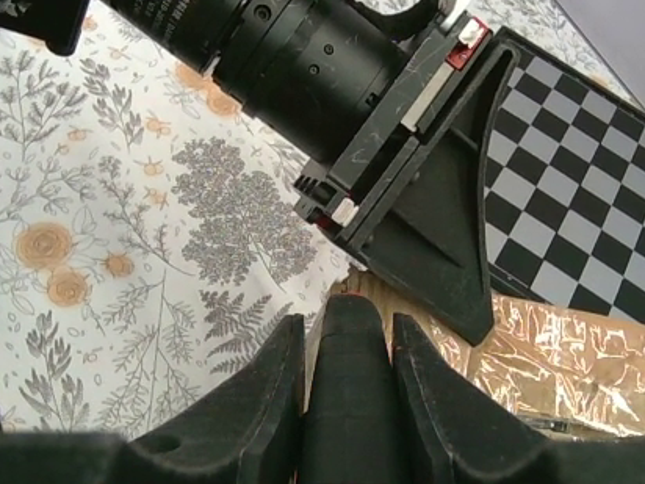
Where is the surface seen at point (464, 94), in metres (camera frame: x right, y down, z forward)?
(0.052, -0.054, 0.225)

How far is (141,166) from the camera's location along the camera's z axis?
1.703 ft

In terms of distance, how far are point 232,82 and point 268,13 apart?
0.097 ft

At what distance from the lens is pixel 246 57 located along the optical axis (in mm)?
223

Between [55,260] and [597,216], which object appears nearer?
[55,260]

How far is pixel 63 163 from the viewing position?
506 millimetres

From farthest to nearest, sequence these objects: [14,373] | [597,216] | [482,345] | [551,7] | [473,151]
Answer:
[551,7] → [597,216] → [14,373] → [482,345] → [473,151]

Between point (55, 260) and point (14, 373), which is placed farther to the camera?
point (55, 260)

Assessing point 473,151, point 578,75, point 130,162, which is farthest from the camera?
point 578,75

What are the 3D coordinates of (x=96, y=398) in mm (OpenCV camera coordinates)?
(-151, 105, 419)

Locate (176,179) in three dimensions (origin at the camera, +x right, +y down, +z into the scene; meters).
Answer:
(-0.121, -0.052, 0.519)

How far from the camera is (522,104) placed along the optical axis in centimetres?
62.8

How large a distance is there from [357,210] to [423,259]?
0.040 meters

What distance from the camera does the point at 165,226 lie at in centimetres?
49.5

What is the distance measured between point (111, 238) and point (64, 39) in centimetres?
28.8

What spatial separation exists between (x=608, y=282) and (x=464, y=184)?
353mm

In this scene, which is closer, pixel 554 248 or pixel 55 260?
pixel 55 260

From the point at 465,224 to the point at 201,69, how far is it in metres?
0.120

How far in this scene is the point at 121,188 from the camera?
50.5 cm

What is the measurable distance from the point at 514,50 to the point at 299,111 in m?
0.083

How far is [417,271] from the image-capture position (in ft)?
0.812

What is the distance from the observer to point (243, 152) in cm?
54.8

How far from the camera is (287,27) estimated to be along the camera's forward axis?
0.219 metres
